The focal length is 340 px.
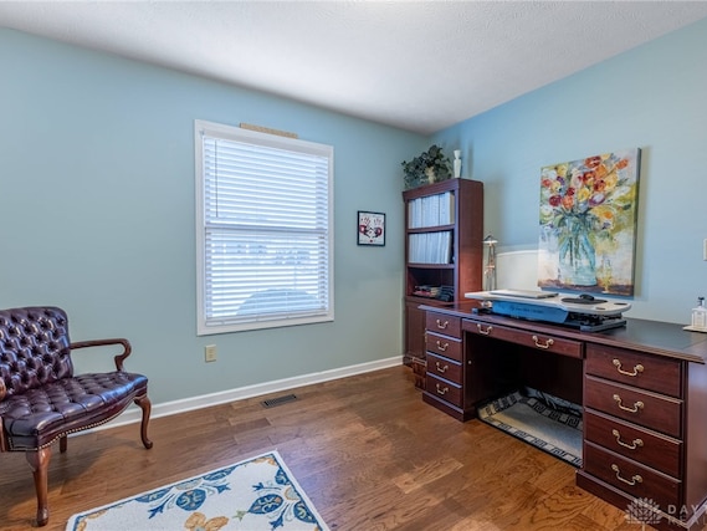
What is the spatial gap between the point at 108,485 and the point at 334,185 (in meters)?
2.55

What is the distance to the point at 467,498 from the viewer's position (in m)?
1.59

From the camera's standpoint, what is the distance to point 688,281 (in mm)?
1850

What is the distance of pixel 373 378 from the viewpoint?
10.4 ft

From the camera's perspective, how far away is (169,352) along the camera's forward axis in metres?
2.51

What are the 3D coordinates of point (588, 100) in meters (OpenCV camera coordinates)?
(1.66, -1.16, 2.30)

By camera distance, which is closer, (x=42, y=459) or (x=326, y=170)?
(x=42, y=459)

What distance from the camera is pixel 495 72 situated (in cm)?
240

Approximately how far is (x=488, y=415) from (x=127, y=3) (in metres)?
3.32

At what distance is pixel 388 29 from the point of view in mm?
1951

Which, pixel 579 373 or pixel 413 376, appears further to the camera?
pixel 413 376

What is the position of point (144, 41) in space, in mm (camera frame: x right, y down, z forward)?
(-1294, -1393, 2146)

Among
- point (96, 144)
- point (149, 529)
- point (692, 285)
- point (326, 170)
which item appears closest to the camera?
point (149, 529)

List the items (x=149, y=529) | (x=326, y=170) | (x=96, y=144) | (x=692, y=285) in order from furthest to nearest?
(x=326, y=170)
(x=96, y=144)
(x=692, y=285)
(x=149, y=529)

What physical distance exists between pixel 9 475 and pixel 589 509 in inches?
114

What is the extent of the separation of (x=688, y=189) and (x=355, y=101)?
2.36 metres

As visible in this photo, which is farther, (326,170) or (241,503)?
(326,170)

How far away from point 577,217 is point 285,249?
227 centimetres

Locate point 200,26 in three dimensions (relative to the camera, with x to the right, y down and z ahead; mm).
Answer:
(-877, -1378, 1979)

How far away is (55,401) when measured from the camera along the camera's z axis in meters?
1.68

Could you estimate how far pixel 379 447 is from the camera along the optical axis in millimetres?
2030

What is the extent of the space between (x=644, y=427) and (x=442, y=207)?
2.12 meters

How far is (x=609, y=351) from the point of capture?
154 centimetres
